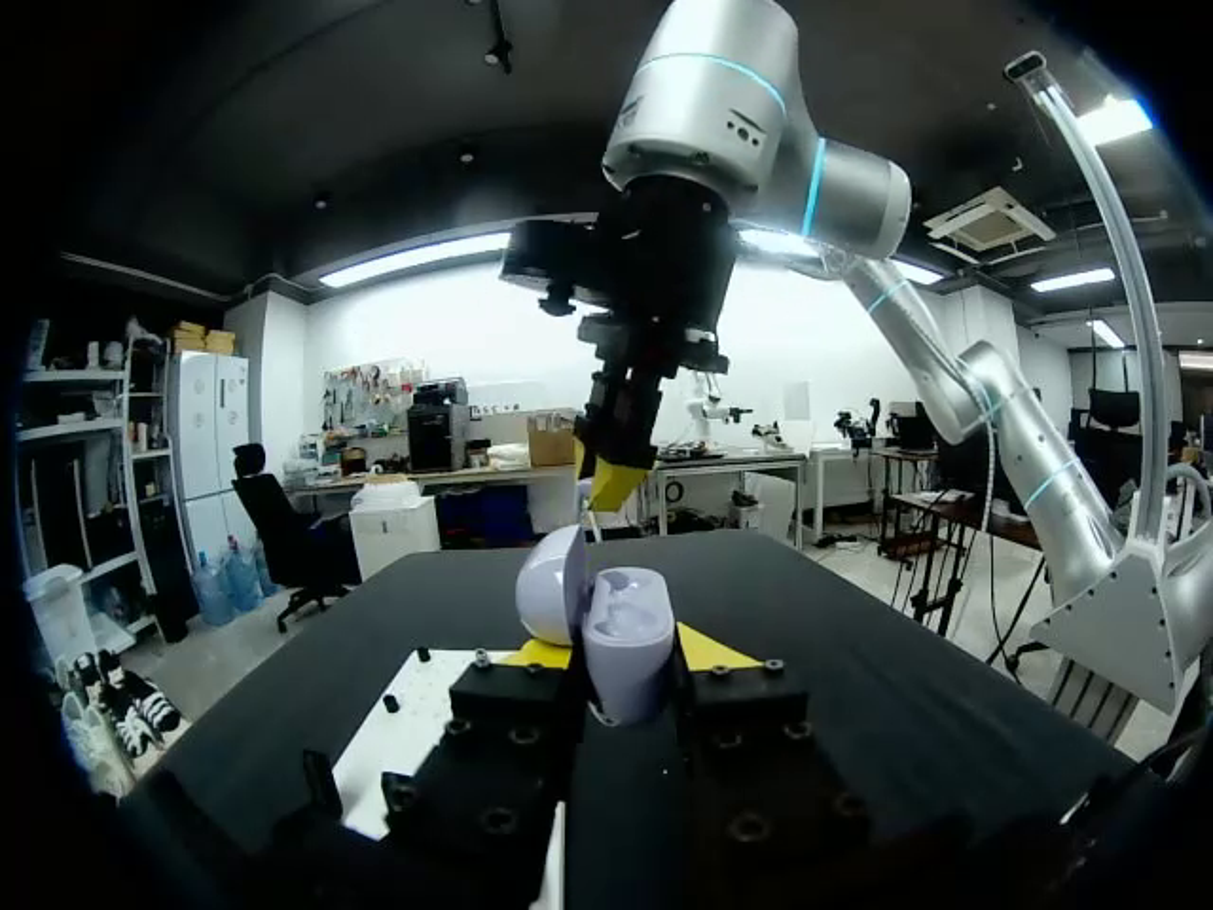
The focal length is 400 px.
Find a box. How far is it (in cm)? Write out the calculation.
Pixel: (550, 431)
Opposite edges: (550, 412), (550, 465)
Apparent size = 465 - 412 = 53 px
Physical size ≈ 33.0 cm
Distance = focal length * physical size / apparent size = 400 * 33.0 / 53 = 249.1 cm
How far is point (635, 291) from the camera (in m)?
0.167
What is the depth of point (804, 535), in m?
3.041
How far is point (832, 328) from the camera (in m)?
3.158
